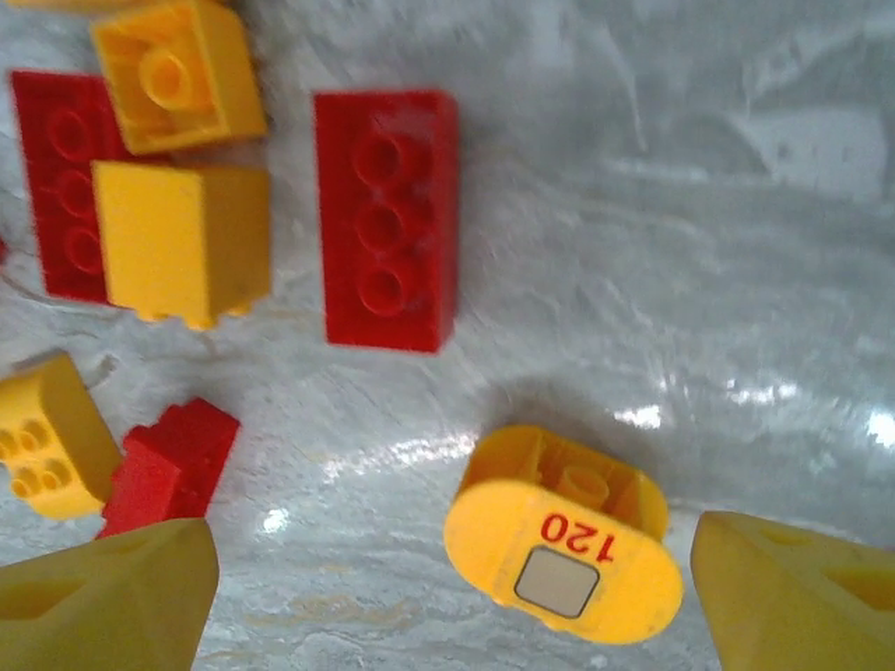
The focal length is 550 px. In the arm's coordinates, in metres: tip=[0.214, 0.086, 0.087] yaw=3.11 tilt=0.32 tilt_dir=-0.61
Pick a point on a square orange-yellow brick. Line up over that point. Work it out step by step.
Square orange-yellow brick: at (175, 59)
Going straight down, the gripper lands at: (519, 389)
Gap right in the picture ≈ -0.084 m
Gap up in the picture ≈ 0.091 m
Picture right, in the arm's axes = (cos(yaw), sin(yaw)) = (cos(3.11), sin(3.11)) = (-1.000, 0.032)
Picture up, in the arm's axes = (-sin(yaw), cos(yaw)) = (-0.032, -1.000)
Move = gap right × picture right + gap up × picture up = -0.084 × (-1.000, 0.032) + 0.091 × (-0.032, -1.000) = (0.081, -0.094) m
Target = tip + move = (0.214, 0.086) + (0.081, -0.094) = (0.295, -0.008) m
Distance to move = √(0.081² + (-0.094)²) = 0.124 m
Lined up already (within 0.02 m)? 0.124 ≥ 0.02, so no
